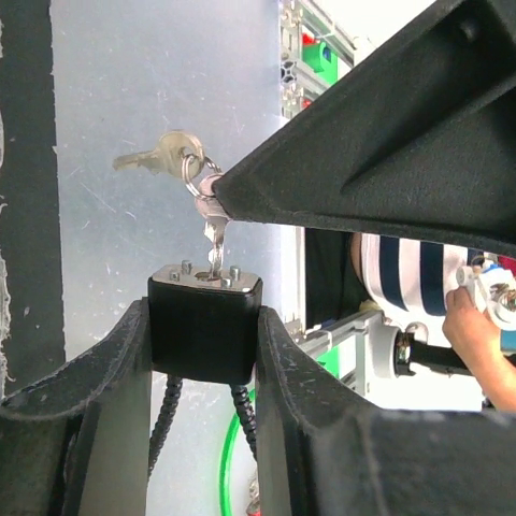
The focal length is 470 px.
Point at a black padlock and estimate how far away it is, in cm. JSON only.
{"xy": [204, 309], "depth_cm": 13.3}
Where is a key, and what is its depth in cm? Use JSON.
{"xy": [180, 144], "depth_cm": 13.1}
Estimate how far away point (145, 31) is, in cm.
43.2
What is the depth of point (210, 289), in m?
0.132
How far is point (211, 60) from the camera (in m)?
0.522
